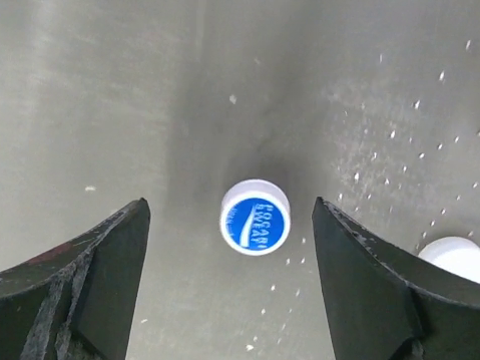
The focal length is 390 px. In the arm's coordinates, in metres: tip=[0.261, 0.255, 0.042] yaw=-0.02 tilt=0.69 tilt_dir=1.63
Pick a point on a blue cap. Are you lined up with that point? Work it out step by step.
Blue cap: pixel (255, 218)
Spot straight below the gripper: (234, 196)
Error right in the picture ≈ 0.008 m
Error up in the picture ≈ -0.008 m
Picture right, in the arm's axes = (cos(yaw), sin(yaw)) = (cos(-0.02), sin(-0.02)) = (1.000, -0.020)
Picture up, in the arm's axes = (-sin(yaw), cos(yaw)) = (0.020, 1.000)
Move = error right × picture right + error up × picture up = 0.008 × (1.000, -0.020) + (-0.008) × (0.020, 1.000) = (0.008, -0.008) m
Target = tip + move = (0.261, 0.255) + (0.008, -0.008) = (0.269, 0.247) m
Distance to move = √(0.008² + (-0.008)²) = 0.011 m
Lined up (within 0.02 m)? 0.011 < 0.02, so yes
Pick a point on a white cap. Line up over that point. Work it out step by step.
White cap: pixel (459, 262)
Spot straight below the gripper: (234, 196)
Error right in the picture ≈ 0.100 m
Error up in the picture ≈ -0.030 m
Picture right, in the arm's axes = (cos(yaw), sin(yaw)) = (cos(-0.02), sin(-0.02)) = (1.000, -0.020)
Picture up, in the arm's axes = (-sin(yaw), cos(yaw)) = (0.020, 1.000)
Move = error right × picture right + error up × picture up = 0.100 × (1.000, -0.020) + (-0.030) × (0.020, 1.000) = (0.099, -0.032) m
Target = tip + move = (0.261, 0.255) + (0.099, -0.032) = (0.360, 0.223) m
Distance to move = √(0.099² + (-0.032)²) = 0.104 m
Already lined up (within 0.02 m)? 0.104 ≥ 0.02, so no
